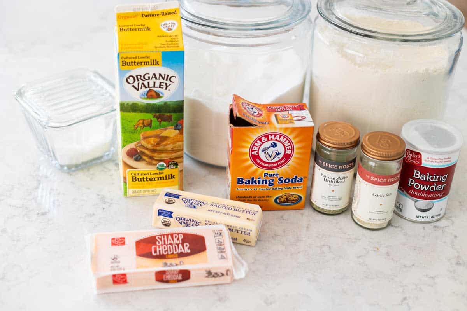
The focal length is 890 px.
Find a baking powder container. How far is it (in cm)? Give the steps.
Location: (427, 169)
Endpoints: (418, 221), (436, 121)
Apparent size = sqrt((436 - 418)^2 + (221 - 121)^2) = 102 px
True size ≈ 10.5 cm
Depth = focal length * true size / apparent size = 890 * 10.5 / 102 = 91.6 cm
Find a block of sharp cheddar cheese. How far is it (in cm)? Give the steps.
Location: (164, 258)
Endpoints: (91, 262), (238, 255)
Apparent size = sqrt((238 - 91)^2 + (262 - 255)^2) = 147 px
True size ≈ 13.9 cm
Depth = focal length * true size / apparent size = 890 * 13.9 / 147 = 84.2 cm
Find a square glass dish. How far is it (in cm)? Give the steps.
Location: (71, 117)
Endpoints: (44, 79), (101, 161)
Apparent size = sqrt((101 - 44)^2 + (161 - 79)^2) = 100 px
True size ≈ 11.1 cm
Depth = focal length * true size / apparent size = 890 * 11.1 / 100 = 98.8 cm
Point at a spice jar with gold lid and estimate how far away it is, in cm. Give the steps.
Location: (378, 179)
Endpoints: (369, 228), (385, 132)
Apparent size = sqrt((385 - 369)^2 + (228 - 132)^2) = 97 px
True size ≈ 9.7 cm
Depth = focal length * true size / apparent size = 890 * 9.7 / 97 = 89.0 cm
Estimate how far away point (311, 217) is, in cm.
94.0
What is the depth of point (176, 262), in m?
0.834
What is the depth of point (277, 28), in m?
0.913
